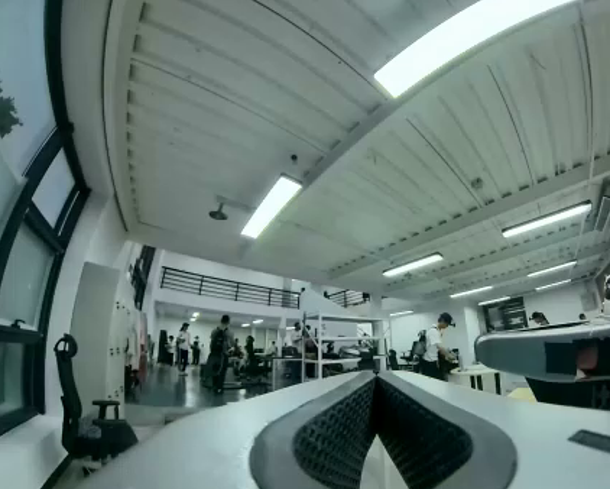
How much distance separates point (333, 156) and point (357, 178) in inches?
19.19

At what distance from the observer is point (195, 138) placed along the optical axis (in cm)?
188.7

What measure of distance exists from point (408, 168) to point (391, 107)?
784 mm

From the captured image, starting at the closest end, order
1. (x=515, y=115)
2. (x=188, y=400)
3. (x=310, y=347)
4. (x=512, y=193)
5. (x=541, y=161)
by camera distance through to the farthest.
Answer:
(x=515, y=115)
(x=541, y=161)
(x=512, y=193)
(x=188, y=400)
(x=310, y=347)

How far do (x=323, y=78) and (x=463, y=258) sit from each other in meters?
4.076

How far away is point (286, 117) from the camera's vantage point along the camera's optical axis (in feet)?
5.423

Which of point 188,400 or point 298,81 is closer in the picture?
point 298,81

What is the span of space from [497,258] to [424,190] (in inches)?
106.08

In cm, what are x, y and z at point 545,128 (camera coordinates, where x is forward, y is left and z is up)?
(104.8, -195.2, 112.3)

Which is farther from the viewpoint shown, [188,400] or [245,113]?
[188,400]

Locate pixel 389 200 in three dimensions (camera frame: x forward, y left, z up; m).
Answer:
(2.406, -0.961, 0.535)

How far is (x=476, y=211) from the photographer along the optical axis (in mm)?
2238

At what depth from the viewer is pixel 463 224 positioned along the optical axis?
2.379m

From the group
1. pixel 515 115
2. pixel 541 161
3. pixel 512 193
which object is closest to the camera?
pixel 515 115

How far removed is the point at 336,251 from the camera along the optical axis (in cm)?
376.3

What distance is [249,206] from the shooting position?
9.098 feet

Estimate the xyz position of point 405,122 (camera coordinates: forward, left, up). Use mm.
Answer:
(1508, -736, 1000)

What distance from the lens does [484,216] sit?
6.992ft

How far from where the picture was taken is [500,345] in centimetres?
9.9

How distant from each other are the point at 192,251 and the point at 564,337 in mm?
4055

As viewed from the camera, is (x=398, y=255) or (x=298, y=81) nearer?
(x=298, y=81)

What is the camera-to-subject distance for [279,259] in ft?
14.011

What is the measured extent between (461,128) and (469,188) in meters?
0.869
